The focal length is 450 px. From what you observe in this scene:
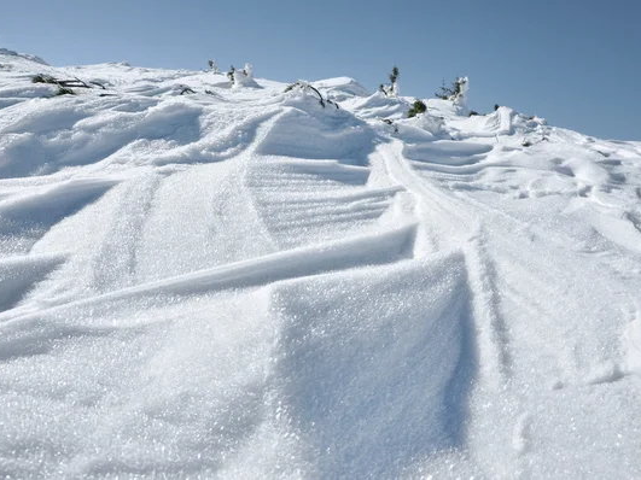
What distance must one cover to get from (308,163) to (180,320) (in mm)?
1346

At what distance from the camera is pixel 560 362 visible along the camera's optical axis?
1072 mm

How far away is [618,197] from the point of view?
2.37 meters

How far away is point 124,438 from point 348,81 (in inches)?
276

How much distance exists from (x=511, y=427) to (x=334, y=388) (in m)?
0.37

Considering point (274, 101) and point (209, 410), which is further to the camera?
point (274, 101)

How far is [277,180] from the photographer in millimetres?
2112

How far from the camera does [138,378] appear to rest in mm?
996

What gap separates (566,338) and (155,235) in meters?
1.32

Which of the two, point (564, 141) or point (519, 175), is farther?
point (564, 141)

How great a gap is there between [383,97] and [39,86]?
142 inches

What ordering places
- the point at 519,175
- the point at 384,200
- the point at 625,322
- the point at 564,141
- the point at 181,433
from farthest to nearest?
1. the point at 564,141
2. the point at 519,175
3. the point at 384,200
4. the point at 625,322
5. the point at 181,433

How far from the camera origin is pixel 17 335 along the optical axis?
1.07m

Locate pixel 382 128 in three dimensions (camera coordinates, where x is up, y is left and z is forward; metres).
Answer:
(0.80, -0.44, 3.21)

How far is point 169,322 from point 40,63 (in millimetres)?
8024

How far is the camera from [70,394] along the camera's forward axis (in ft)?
3.10

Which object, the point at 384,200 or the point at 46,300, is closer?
the point at 46,300

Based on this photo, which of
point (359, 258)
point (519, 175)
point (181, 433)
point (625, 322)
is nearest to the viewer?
point (181, 433)

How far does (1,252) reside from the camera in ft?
4.82

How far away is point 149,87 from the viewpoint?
4244 mm

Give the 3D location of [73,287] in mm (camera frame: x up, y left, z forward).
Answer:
(-136, 707, 1304)

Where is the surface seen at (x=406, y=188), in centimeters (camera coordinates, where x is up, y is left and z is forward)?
(25, -41, 217)

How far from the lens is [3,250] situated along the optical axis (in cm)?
148
